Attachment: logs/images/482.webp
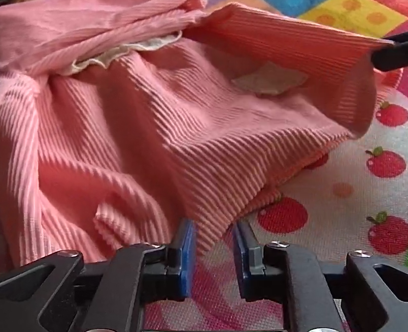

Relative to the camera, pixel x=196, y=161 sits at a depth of 213 millimeters.
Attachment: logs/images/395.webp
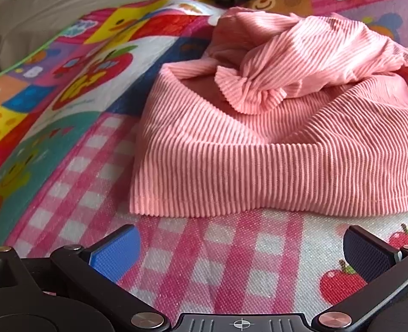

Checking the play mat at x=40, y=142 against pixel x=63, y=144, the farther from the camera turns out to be the play mat at x=40, y=142.
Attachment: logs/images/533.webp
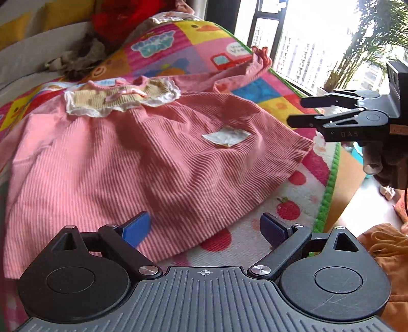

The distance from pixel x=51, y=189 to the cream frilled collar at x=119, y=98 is 199 millimeters.
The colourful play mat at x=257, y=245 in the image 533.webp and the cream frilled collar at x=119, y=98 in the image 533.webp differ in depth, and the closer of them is the colourful play mat.
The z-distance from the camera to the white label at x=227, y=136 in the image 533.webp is 248 millimeters.
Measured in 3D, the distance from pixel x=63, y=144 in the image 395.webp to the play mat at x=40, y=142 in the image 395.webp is 64 millimeters.
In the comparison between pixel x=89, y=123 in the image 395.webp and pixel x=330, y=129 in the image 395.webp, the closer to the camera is pixel x=330, y=129 in the image 395.webp.
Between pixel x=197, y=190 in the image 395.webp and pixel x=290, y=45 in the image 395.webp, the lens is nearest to pixel x=197, y=190 in the image 395.webp.
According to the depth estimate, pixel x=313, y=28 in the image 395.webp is 275 millimeters from the camera.
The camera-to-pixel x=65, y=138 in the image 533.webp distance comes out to 176 millimeters.
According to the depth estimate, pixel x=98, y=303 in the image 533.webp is 39 millimeters from the camera.
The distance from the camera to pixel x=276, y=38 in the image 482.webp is 310 millimeters.
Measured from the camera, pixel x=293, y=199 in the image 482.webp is 227 millimeters away.
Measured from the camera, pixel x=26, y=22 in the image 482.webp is 335 millimeters away.
